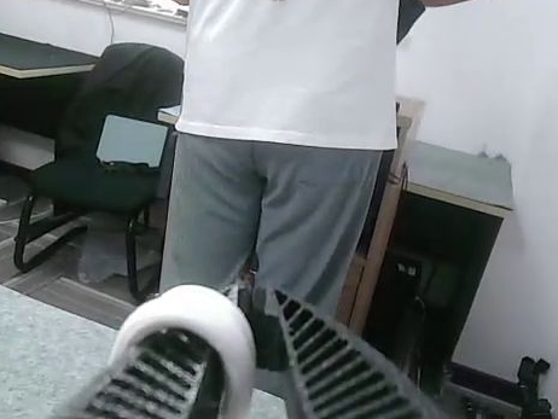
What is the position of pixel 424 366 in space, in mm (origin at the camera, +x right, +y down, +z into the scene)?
(438, 473, 1652)

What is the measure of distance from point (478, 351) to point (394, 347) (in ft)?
0.816

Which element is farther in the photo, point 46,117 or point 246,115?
point 46,117

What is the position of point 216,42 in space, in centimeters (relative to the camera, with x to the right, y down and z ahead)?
(-9.0, -24.0, 78.7)

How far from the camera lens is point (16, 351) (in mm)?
595

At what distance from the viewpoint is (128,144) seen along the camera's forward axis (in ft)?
6.042

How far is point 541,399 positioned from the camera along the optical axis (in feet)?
4.802

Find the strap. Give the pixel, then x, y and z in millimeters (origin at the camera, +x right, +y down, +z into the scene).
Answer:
[187,325], at (-18, 23, 110)

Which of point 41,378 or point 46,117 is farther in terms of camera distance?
point 46,117

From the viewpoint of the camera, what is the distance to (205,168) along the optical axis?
861 mm

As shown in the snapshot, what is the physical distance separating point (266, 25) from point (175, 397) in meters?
0.722

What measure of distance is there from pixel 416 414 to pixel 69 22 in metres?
2.297

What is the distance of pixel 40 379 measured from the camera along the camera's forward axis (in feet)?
1.852

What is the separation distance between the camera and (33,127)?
2.181 meters

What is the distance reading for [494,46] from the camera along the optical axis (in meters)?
1.475

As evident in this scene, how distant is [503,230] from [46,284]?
144.1cm

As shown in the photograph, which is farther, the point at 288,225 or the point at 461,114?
the point at 461,114

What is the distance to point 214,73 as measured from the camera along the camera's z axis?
2.634 feet
